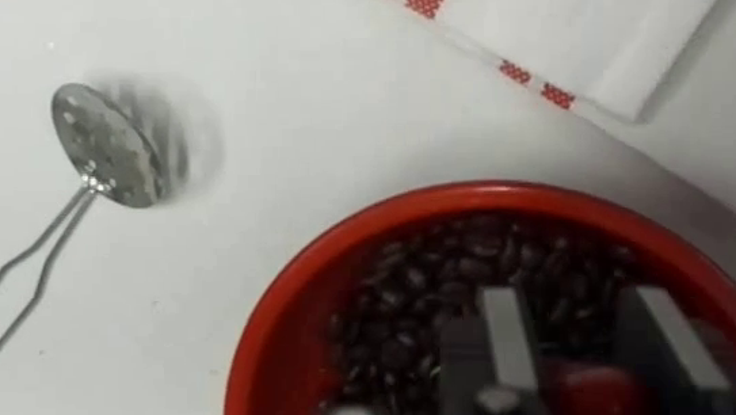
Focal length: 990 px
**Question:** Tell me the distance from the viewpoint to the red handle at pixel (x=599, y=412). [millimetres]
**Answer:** 150 millimetres.

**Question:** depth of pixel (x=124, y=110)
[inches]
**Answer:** 13.3 inches.

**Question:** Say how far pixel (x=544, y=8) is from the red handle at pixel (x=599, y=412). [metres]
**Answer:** 0.164 metres.

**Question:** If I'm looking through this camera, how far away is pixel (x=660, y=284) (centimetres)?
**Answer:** 24.4 centimetres.

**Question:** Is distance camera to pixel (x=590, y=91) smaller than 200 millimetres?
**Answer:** No.

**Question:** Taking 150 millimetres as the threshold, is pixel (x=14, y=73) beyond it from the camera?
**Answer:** Yes.

